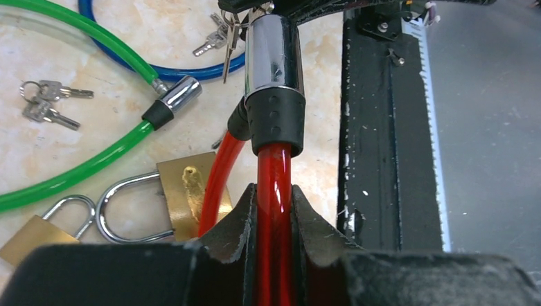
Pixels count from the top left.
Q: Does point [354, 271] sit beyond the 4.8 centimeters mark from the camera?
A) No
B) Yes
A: A) No
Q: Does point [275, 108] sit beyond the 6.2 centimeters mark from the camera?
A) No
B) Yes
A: B) Yes
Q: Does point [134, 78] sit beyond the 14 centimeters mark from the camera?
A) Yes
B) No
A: A) Yes
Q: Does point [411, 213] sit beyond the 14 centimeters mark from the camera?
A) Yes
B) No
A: A) Yes
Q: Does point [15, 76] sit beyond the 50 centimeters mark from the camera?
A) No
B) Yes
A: A) No
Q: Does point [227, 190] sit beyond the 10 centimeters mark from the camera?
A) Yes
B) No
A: A) Yes
